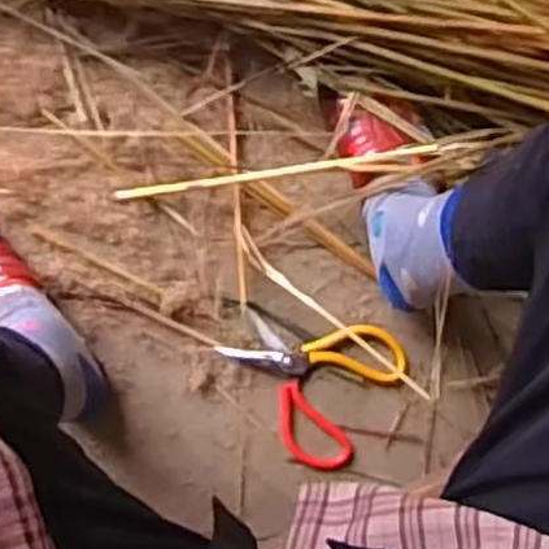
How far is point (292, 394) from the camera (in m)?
0.864
